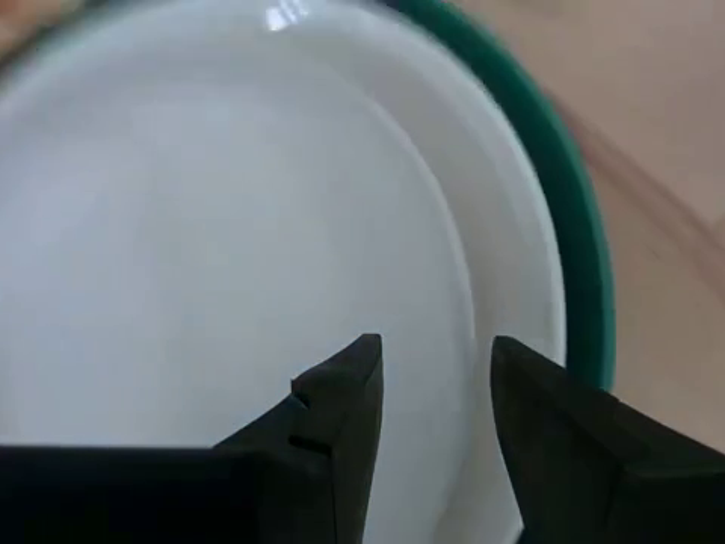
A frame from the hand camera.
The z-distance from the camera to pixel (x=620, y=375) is 0.140 metres.
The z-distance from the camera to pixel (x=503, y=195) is 0.148 metres.
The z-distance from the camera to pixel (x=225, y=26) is 0.176 metres.
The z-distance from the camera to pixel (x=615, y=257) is 0.150 metres.
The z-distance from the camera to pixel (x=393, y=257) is 0.159 metres.
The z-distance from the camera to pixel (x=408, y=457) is 0.145 metres.
